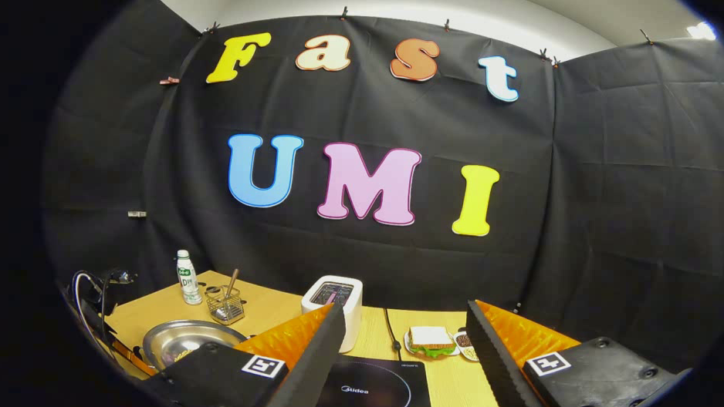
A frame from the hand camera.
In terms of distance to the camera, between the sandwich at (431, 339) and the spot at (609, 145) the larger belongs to the spot at (609, 145).
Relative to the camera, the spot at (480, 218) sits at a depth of 91cm.
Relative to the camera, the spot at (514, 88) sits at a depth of 92cm.
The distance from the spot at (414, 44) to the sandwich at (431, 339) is 136cm.
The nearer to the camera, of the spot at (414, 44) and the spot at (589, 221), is the spot at (589, 221).
